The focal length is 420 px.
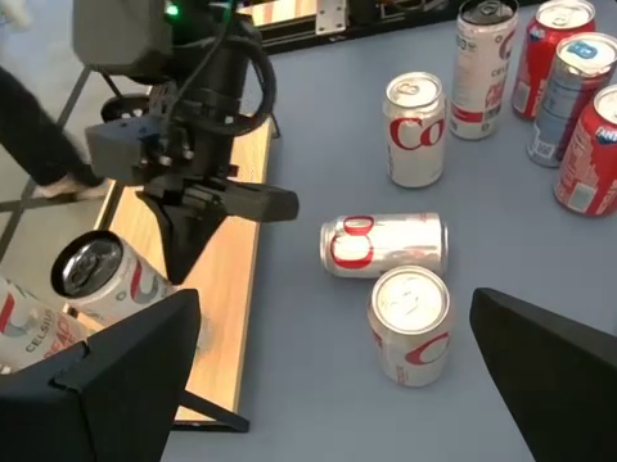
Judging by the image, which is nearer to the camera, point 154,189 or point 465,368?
point 154,189

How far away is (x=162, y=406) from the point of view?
0.083 meters

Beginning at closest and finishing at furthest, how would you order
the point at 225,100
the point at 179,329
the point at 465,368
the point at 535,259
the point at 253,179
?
the point at 179,329 < the point at 225,100 < the point at 465,368 < the point at 535,259 < the point at 253,179

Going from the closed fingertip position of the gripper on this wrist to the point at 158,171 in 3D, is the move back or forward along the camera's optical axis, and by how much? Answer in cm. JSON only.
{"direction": "forward", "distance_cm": 17.3}

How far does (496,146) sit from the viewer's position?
0.527 metres

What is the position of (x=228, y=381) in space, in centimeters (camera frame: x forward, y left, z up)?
(36.9, 7.2, -13.5)

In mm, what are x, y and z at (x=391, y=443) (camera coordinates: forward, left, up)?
(353, -71, -182)

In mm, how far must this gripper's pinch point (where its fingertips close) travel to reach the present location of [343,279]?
353

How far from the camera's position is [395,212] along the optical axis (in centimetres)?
50.0

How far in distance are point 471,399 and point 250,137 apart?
1.340 feet

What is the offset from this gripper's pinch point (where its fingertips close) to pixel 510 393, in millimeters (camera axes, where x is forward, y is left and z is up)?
(-19, -37, -15)

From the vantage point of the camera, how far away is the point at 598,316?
0.381 metres

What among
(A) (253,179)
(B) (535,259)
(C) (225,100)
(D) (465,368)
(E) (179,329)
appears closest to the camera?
(E) (179,329)

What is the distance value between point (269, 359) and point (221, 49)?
0.290m

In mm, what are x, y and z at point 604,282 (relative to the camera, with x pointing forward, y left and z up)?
(398, -281, -49)

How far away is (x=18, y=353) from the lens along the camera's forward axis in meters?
0.315

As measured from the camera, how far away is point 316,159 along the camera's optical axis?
0.579m

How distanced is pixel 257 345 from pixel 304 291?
76 millimetres

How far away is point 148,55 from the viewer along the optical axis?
0.762 ft

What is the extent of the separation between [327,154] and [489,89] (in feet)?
0.703

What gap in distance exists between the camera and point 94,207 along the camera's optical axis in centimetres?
171.3

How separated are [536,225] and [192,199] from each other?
36.0cm

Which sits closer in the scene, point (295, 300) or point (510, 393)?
point (510, 393)

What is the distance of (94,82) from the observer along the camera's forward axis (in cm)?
235.5

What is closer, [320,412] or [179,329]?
[179,329]

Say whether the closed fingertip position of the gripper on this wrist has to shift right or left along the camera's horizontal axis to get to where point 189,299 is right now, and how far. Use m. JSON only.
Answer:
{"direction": "left", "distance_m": 0.035}

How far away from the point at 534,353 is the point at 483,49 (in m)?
0.440
